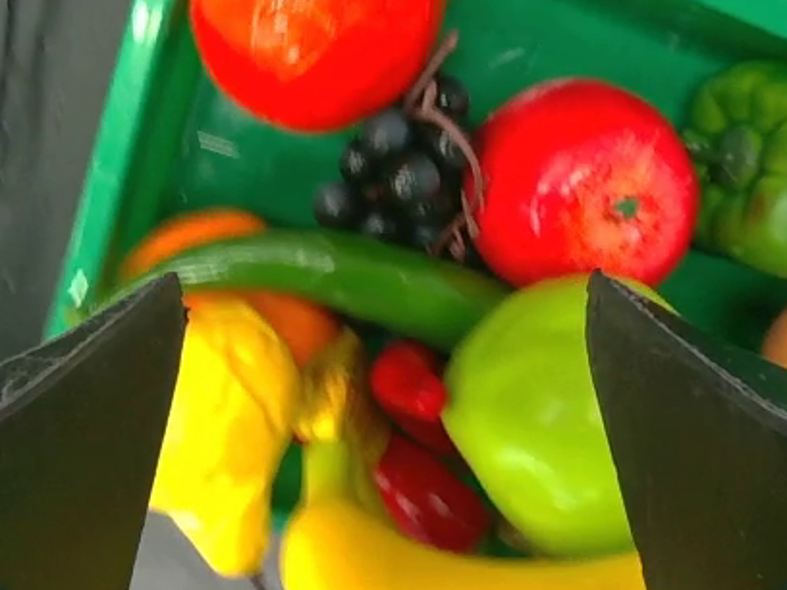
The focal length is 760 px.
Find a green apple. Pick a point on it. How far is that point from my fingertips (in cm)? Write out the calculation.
Where the fingertips would meet: pixel (382, 302), depth ~ 14.9 cm
Green apple: pixel (527, 398), depth ~ 18.5 cm
Forward = object depth - fingertip depth = 18.5 - 14.9 = 3.6 cm
Right of the fingertips ~ 3.5 cm
Down from the fingertips ~ 2.9 cm
Total distance = sqrt(forward**2 + right**2 + down**2) = sqrt(3.6**2 + 3.5**2 + 2.9**2) = 5.8 cm
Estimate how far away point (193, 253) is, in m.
0.236
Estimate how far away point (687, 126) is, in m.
0.284
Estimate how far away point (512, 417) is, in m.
0.185
